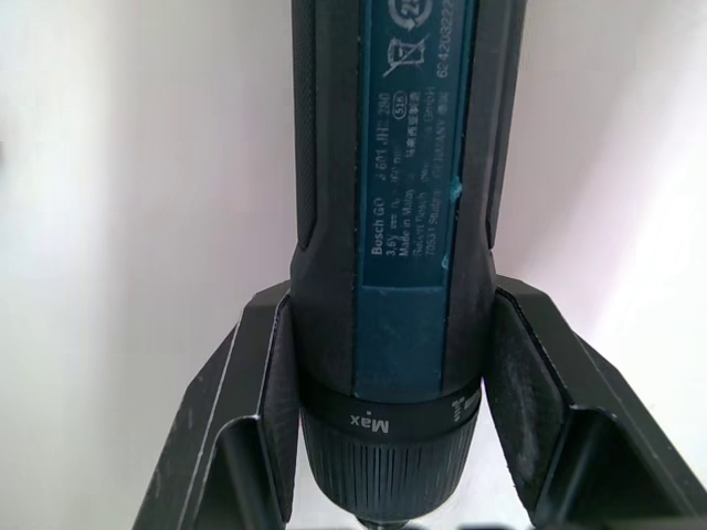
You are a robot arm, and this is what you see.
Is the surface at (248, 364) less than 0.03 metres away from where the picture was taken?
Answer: No
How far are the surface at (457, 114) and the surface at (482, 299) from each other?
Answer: I'd say 0.031 metres.
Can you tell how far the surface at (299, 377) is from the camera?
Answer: About 0.082 metres from the camera.
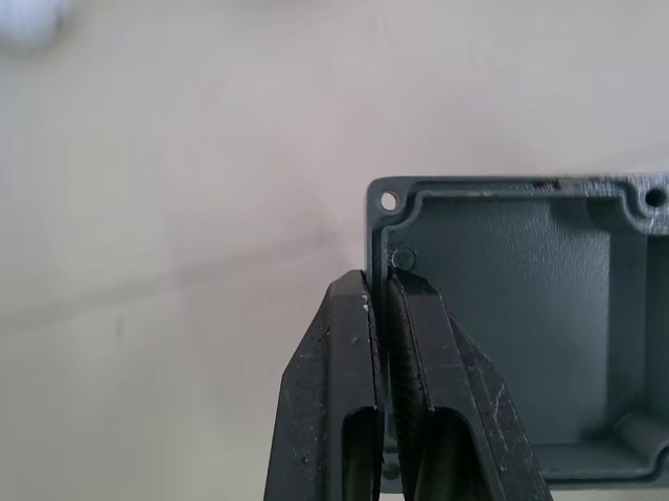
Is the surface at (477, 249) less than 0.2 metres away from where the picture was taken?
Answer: Yes
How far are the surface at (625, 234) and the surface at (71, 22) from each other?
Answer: I'd say 0.332 metres.
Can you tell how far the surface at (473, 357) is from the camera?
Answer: About 0.065 metres from the camera.
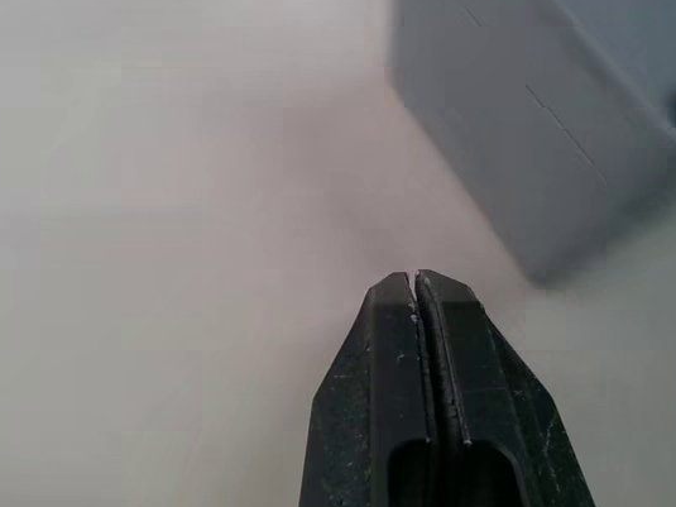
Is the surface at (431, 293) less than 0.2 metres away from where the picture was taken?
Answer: Yes
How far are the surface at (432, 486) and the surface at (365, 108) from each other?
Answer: I'd say 0.091 metres.
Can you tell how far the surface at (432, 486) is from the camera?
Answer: About 0.060 metres from the camera.
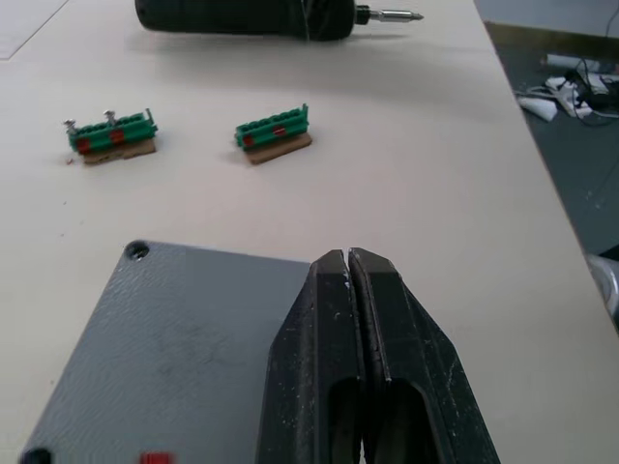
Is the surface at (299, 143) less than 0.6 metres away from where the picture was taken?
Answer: Yes
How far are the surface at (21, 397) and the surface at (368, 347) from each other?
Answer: I'd say 0.155 metres.
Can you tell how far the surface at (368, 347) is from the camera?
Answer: About 0.063 metres from the camera.
